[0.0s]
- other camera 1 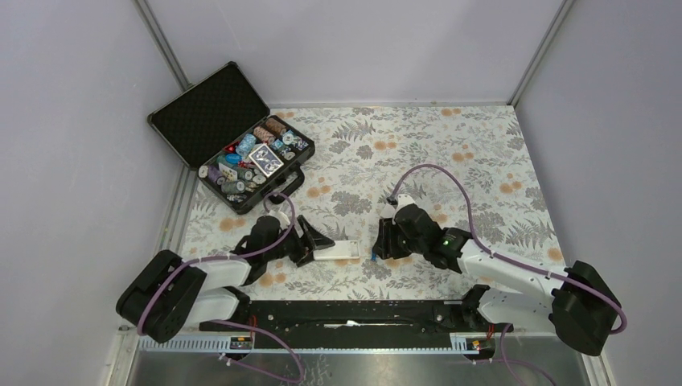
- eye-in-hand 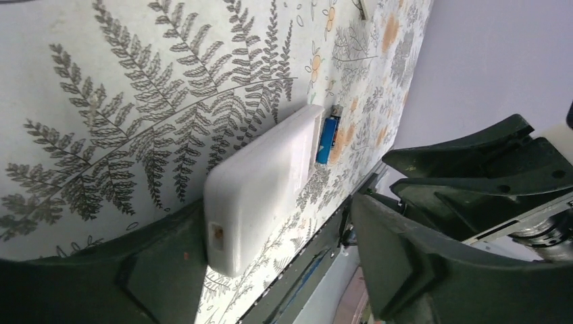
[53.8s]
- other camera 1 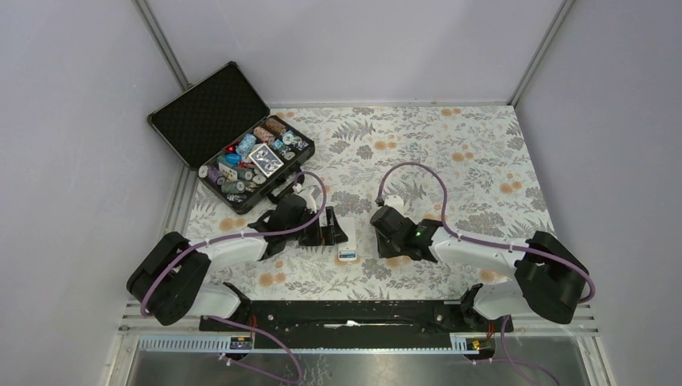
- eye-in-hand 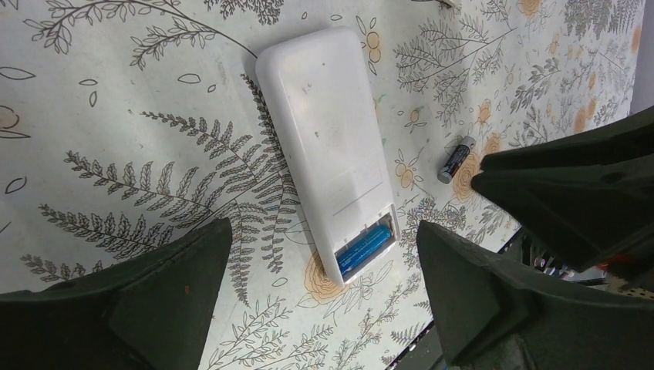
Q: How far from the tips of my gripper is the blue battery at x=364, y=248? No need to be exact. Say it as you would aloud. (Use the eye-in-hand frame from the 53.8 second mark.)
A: five centimetres
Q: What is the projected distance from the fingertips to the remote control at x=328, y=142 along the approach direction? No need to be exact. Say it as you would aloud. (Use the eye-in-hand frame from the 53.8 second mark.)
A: four centimetres
